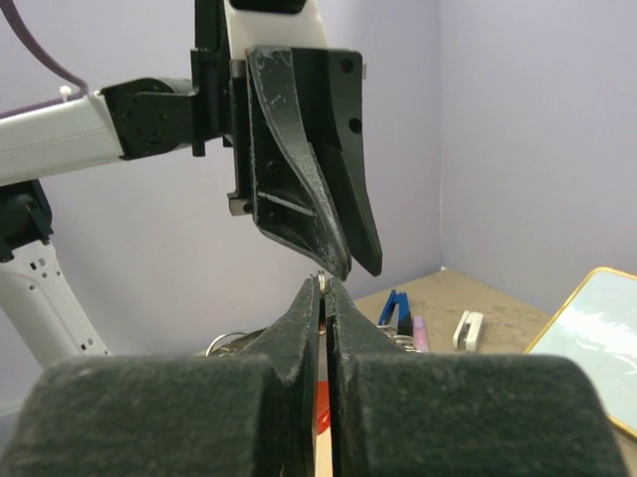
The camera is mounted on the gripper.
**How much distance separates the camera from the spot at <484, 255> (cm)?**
~91.0 cm.

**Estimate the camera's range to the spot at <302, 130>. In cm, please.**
~19.6 cm.

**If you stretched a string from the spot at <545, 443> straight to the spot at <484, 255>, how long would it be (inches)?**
~37.4 in.

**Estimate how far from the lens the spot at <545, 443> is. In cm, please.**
~3.0 cm.

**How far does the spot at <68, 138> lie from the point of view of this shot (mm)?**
~311 mm.

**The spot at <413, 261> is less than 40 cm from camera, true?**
No.

